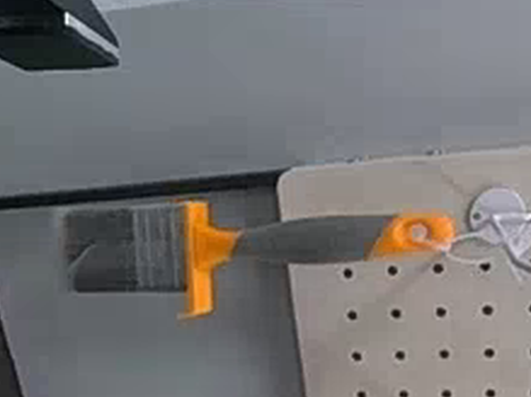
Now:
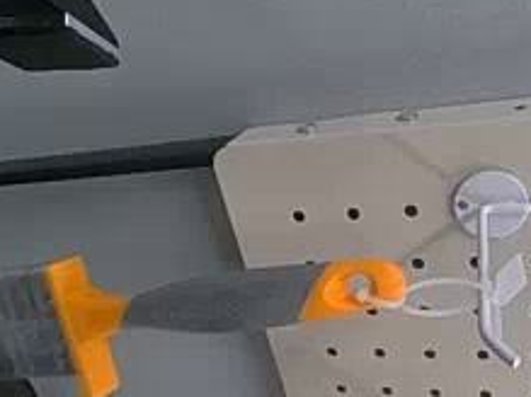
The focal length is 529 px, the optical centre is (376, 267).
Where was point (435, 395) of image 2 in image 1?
out of view
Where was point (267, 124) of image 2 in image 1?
[320, 160]
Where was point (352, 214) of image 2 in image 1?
hidden
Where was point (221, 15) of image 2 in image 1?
[296, 77]
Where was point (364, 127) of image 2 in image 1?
[402, 158]
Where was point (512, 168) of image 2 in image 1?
[515, 187]
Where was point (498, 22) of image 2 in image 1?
[500, 90]
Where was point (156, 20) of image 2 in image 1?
[243, 79]
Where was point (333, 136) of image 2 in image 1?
[379, 162]
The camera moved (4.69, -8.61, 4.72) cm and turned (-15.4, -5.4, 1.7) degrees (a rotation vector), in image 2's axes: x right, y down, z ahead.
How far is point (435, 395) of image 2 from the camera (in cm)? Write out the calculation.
Match in image 1: out of view, so can't triangulate
Depth ≈ 30.8 cm
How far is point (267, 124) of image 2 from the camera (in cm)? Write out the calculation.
Match in image 1: (320, 160)
Lens distortion: small
Corrected for the turn = (320, 160) rotated by (15.4, 5.4, -1.7) degrees = (362, 2)
Parallax in y = 2 - 124 = -122 px
Pixels from centre = 2 - 267 = -265 px
Depth = (focal length × move down - pixels from centre × move ahead) / parallax = (529 × (-8.61) - (-265) × 4.72) / (-122) = (-4554.69 - (-1250.8)) / (-122) = -3303.89 / (-122) = 27.1 cm
